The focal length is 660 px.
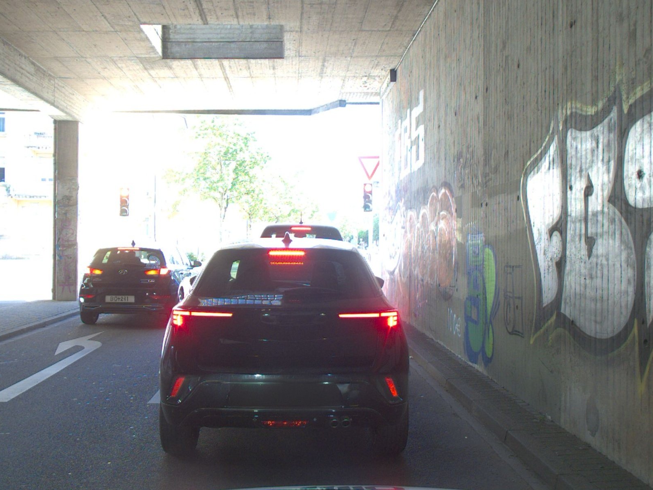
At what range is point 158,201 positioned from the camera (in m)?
60.6

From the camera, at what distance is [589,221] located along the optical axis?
4.96 meters

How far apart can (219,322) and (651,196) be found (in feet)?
9.35

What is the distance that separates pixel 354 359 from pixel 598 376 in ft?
6.11

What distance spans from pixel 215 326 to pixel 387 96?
11411 mm

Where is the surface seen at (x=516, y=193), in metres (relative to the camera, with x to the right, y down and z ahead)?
(1.88, -0.48, 6.52)

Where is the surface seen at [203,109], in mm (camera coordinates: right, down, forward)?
(-3212, -3367, 17076)

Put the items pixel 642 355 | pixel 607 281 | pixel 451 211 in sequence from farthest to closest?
pixel 451 211 → pixel 607 281 → pixel 642 355

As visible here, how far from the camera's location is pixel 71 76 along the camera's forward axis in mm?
13593

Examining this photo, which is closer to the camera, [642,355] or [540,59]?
[642,355]

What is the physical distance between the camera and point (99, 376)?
7.38 metres

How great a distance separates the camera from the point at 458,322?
869 cm

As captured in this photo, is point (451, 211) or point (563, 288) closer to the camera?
point (563, 288)

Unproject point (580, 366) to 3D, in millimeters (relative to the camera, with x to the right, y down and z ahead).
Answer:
(1955, 887, 5096)

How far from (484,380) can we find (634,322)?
2.94 meters

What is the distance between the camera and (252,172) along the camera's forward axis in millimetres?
55961

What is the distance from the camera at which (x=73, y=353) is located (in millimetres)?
8853

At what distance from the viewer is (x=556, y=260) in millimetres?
5575

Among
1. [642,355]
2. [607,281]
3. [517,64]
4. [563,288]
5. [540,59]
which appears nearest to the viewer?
[642,355]

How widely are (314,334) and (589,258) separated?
86.3 inches

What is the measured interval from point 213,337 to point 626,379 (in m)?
2.75

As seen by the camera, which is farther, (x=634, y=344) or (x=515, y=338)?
(x=515, y=338)

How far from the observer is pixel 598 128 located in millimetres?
4773
